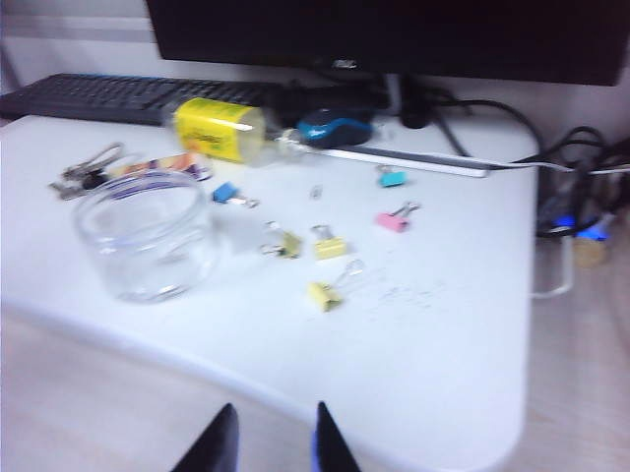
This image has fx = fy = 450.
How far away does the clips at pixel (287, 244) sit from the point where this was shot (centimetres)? It's 39.8cm away.
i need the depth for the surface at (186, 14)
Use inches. Roughly 21.9in from the viewpoint.
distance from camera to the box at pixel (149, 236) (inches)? It's about 13.9in away.
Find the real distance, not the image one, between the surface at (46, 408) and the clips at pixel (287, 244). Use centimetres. 23.3cm or so.
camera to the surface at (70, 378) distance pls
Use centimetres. Approximately 38.0cm.
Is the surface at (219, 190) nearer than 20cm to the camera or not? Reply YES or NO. NO
